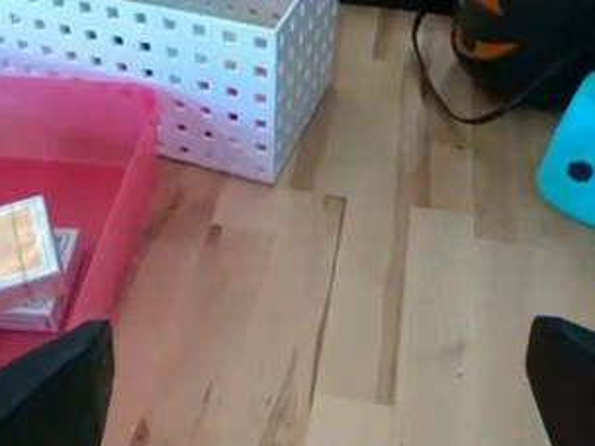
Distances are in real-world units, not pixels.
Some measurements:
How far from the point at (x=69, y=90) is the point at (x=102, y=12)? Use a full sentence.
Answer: A straight line from the point at (x=102, y=12) to the point at (x=69, y=90) would be 6.0 centimetres long.
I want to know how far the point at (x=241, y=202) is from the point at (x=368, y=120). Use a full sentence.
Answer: Taking depth into account, the point at (x=241, y=202) and the point at (x=368, y=120) are 13.7 centimetres apart.
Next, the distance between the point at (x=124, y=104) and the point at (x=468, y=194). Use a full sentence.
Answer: The point at (x=468, y=194) lies at a distance from the point at (x=124, y=104) of about 24.8 centimetres.
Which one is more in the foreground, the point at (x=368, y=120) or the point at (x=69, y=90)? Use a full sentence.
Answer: Of the point at (x=368, y=120) and the point at (x=69, y=90), the lower depth value goes to the point at (x=69, y=90).
